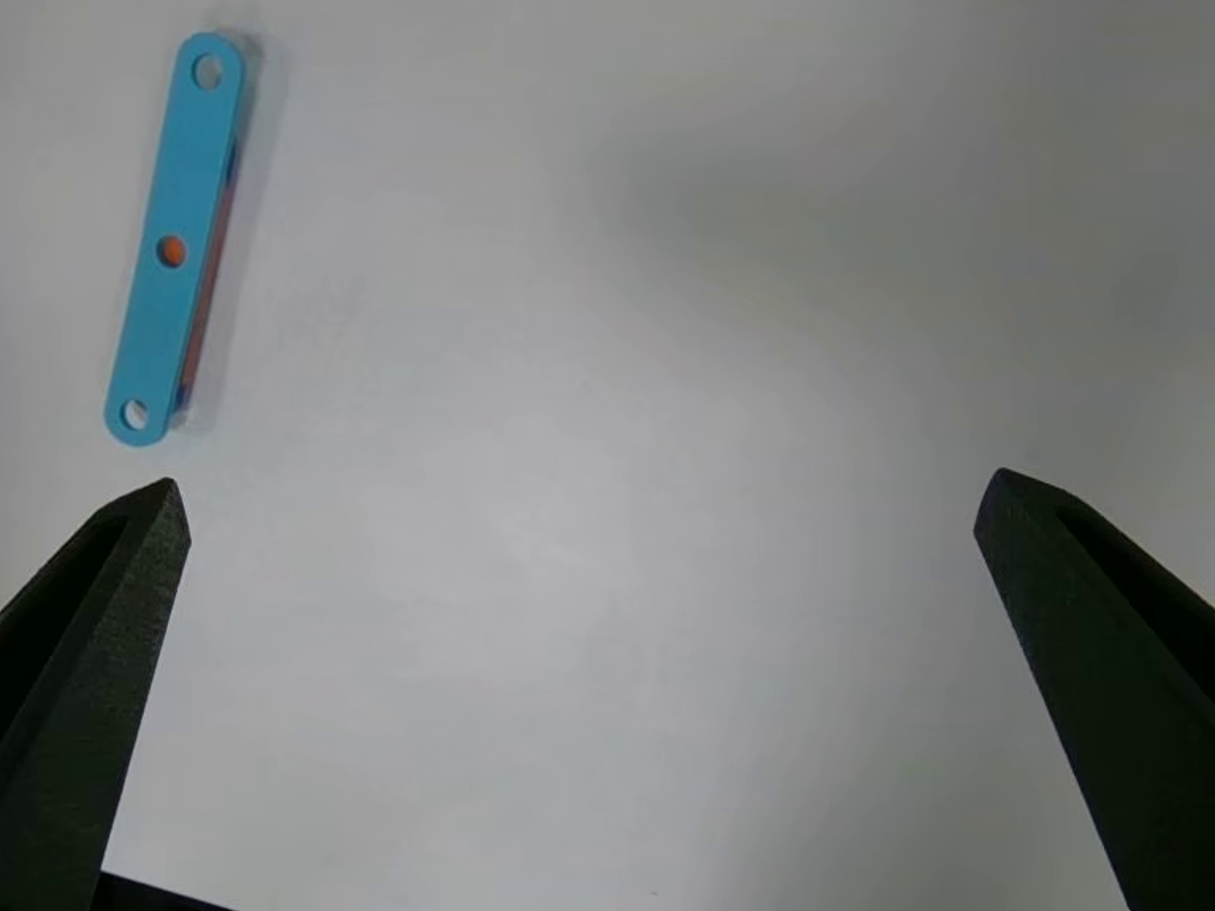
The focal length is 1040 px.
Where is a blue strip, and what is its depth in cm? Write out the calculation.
Location: (203, 108)
Edges: (137, 444), (219, 37)
Apparent span = sqrt((219 - 137)^2 + (444 - 37)^2) = 415 px
True span ≈ 11.8 cm
Distance from the camera = focal length * true span / apparent span = 1040 * 11.8 / 415 = 29.6 cm
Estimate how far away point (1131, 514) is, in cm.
27.9
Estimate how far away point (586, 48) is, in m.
0.276
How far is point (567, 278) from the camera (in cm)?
29.2
